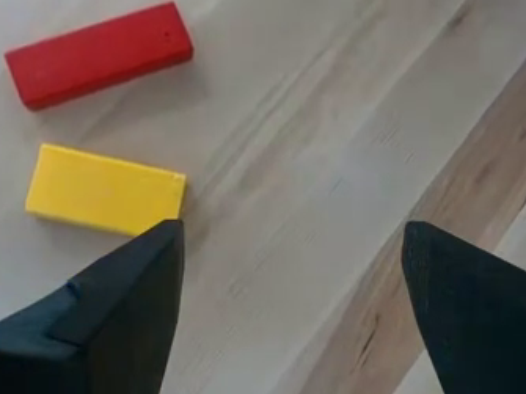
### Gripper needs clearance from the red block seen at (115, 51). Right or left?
right

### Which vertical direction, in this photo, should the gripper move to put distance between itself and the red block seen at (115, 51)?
down

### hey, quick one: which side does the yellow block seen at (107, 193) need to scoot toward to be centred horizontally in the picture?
right

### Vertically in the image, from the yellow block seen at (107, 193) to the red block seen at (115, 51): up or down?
up

